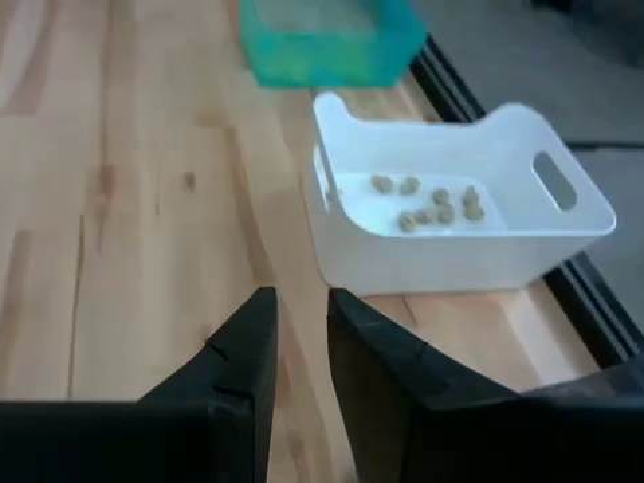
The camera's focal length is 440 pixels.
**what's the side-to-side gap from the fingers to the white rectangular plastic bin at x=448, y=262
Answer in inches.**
4.2 inches right

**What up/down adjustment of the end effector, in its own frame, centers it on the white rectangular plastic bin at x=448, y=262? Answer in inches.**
2.3 inches down

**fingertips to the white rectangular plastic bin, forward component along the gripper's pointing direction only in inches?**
Around 6.6 inches

